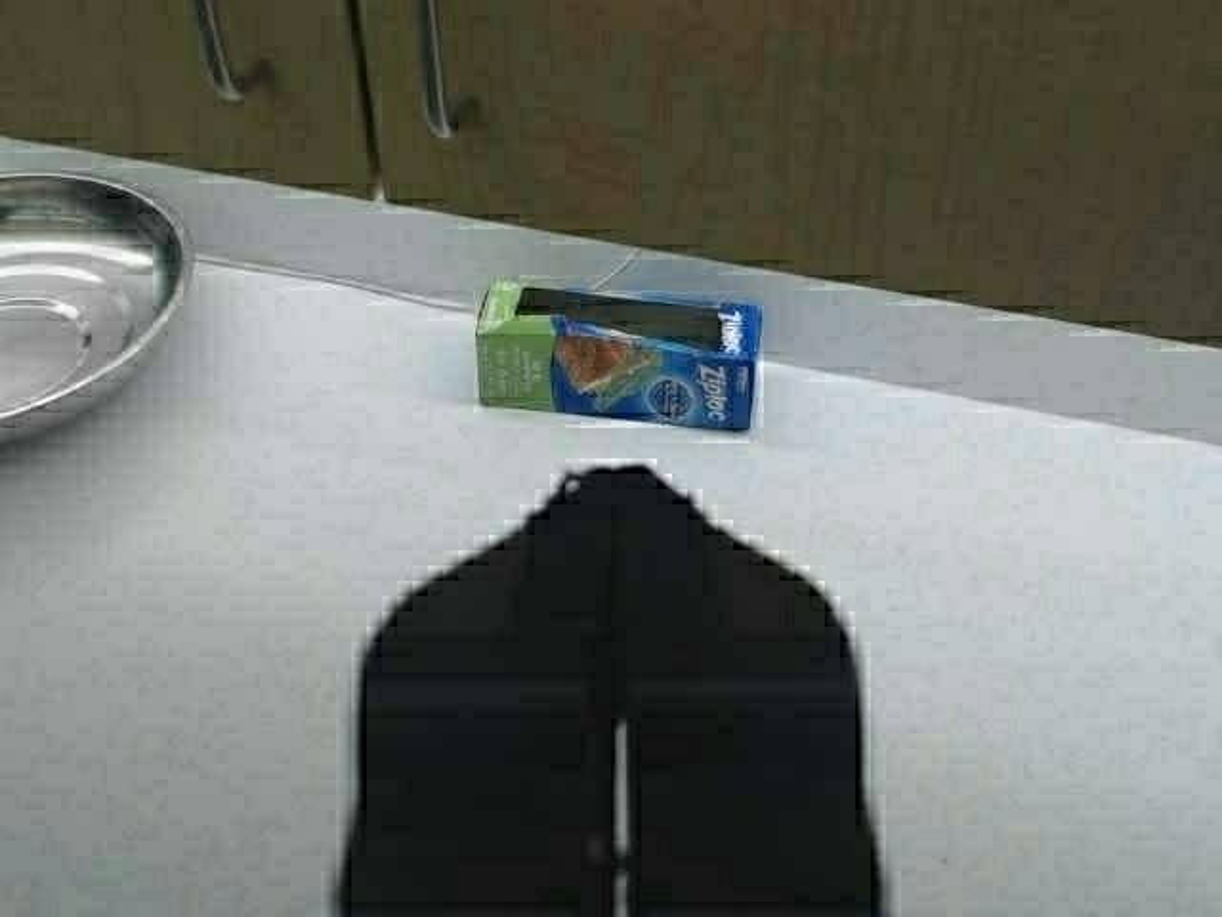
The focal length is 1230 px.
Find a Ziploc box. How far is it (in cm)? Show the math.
Position in the image: (655, 358)
Edges: (478, 340), (755, 368)
Size in the image = sqrt((755 - 478)^2 + (368 - 340)^2) = 278 px
Physical size: about 16.7 cm
Distance = focal length * physical size / size in the image = 1230 * 16.7 / 278 = 73.9 cm
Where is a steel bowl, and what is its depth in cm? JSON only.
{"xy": [96, 258], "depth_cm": 82.3}
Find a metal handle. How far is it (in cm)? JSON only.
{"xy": [231, 86], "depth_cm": 38.9}
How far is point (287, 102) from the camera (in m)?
0.394
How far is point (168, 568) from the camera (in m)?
0.677
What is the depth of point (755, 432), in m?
0.766
